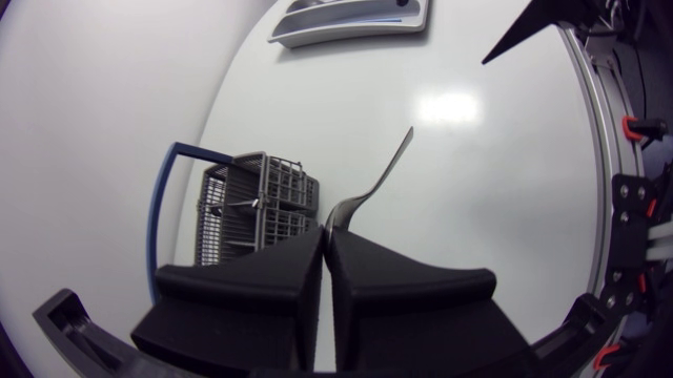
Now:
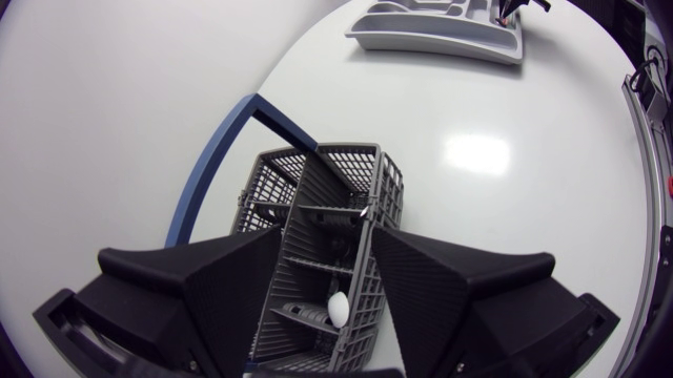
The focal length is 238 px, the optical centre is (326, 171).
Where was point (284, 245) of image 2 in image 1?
[224, 233]
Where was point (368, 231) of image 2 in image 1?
[261, 216]
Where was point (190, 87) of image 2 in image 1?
[156, 118]
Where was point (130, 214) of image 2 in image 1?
[134, 235]
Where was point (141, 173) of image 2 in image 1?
[134, 200]
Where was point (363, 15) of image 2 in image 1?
[282, 16]
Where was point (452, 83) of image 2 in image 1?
[360, 65]
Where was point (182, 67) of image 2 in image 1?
[144, 103]
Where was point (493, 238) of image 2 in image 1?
[396, 205]
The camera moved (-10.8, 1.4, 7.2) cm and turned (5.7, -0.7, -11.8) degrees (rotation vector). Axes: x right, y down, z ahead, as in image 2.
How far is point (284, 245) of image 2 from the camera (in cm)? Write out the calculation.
Same point in image 1: (224, 233)
Lens distortion: too large to triangulate
Depth by eye ≈ 20.0 cm
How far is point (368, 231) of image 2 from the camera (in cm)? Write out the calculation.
Same point in image 1: (261, 216)
Lens distortion: small
Corrected for the turn = (261, 216) rotated by (-5.7, 0.7, 11.8) degrees = (252, 226)
Disparity in x = 252 - 368 = -116 px
Pixels from centre = 252 - 326 = -74 px
Depth = (focal length × move right - pixels from centre × move ahead) / disparity = (238 × (-10.8) - (-74) × 7.2) / (-116) = (-2570.4 - (-532.8)) / (-116) = -2037.6 / (-116) = 17.6 cm
